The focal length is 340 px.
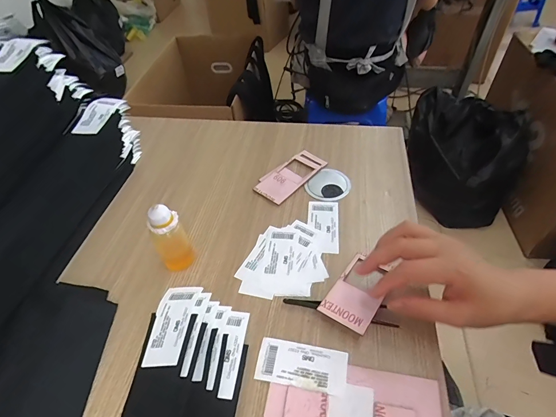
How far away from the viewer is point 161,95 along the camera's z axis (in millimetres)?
1658

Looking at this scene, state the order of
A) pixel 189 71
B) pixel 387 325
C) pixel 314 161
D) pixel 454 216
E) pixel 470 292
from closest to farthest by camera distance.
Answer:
pixel 470 292
pixel 387 325
pixel 314 161
pixel 454 216
pixel 189 71

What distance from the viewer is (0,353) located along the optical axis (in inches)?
13.43

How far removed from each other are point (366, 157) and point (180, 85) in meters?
1.38

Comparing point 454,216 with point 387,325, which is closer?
point 387,325

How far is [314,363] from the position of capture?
318 mm

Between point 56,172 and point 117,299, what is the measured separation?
19.2 centimetres

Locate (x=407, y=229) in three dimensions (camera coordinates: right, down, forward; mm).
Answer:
(126, 21, 327)

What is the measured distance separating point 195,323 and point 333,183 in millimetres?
266

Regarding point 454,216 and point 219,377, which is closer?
point 219,377

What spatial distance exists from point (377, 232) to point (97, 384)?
0.34 meters

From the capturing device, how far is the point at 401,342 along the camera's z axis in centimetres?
32.8

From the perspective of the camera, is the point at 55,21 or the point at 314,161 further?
the point at 55,21

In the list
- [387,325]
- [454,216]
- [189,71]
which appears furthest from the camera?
[189,71]

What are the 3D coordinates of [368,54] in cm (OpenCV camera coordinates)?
(26.6, -45.4, 98.6)

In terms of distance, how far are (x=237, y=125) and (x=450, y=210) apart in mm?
1015

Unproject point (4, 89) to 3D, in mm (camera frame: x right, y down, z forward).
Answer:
(-316, -137, 388)

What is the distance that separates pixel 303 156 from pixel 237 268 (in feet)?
0.71

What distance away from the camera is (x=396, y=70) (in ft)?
3.58

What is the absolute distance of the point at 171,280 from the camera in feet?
1.28

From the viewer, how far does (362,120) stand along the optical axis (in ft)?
3.84

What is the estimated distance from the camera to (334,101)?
1.10m

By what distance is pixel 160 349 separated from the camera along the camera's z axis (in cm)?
31.7
